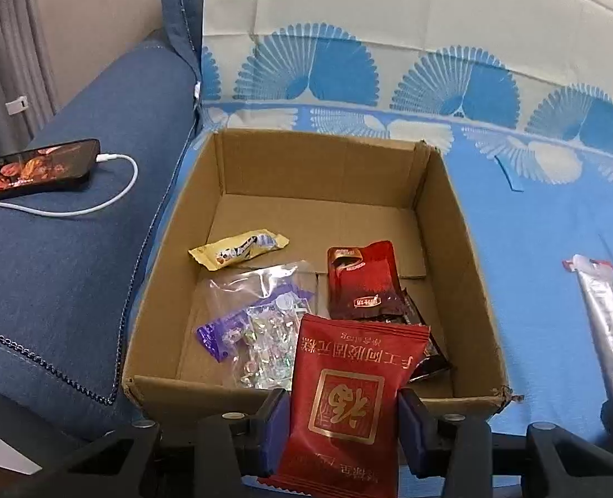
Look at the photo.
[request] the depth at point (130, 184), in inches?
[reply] 14.8 in
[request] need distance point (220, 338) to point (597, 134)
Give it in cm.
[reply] 89.4 cm
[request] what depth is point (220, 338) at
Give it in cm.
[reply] 37.9 cm
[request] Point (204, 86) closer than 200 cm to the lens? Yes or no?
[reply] yes
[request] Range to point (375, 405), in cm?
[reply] 14.4 cm
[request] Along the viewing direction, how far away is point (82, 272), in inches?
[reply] 13.4 in
